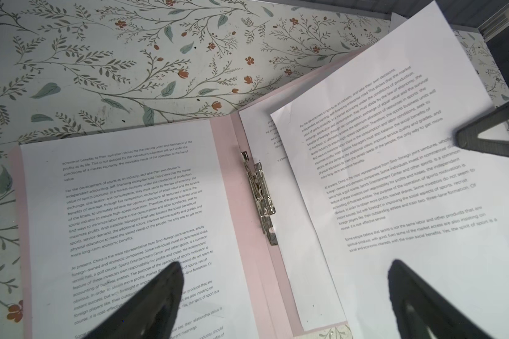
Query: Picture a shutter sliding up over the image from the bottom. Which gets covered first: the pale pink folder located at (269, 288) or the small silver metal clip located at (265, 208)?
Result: the pale pink folder
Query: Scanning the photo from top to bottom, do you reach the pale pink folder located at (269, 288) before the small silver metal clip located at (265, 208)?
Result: no
